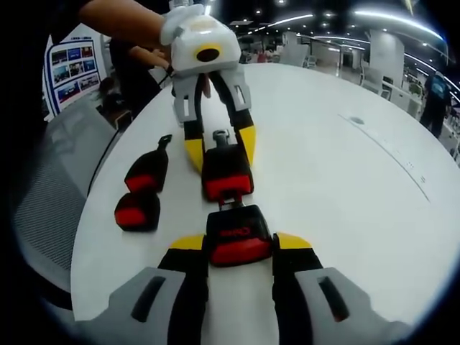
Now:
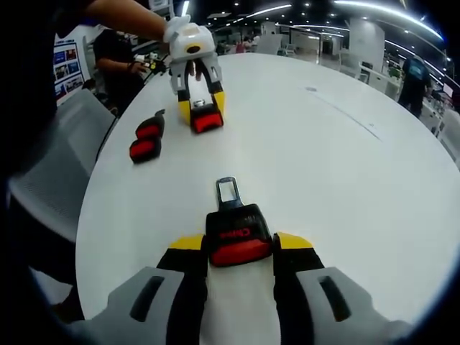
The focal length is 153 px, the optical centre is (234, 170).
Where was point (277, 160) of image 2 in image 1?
[336, 261]
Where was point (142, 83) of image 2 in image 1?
[158, 86]
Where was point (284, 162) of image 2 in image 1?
[344, 263]
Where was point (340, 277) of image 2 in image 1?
on the gripper
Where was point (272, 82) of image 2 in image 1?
[309, 101]
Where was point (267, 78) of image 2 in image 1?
[301, 96]
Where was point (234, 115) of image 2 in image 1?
[269, 157]
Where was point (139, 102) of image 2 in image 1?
[147, 113]
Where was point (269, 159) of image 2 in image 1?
[325, 259]
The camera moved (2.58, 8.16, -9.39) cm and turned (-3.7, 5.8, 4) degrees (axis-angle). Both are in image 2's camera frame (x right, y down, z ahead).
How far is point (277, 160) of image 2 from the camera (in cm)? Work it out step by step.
Same point in image 1: (336, 261)
Lens distortion: too large to triangulate
Estimated depth: about 20.1 cm
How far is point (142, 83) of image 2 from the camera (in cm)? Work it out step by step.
Same point in image 1: (158, 86)
Lens distortion: too large to triangulate
Estimated depth: about 94.8 cm
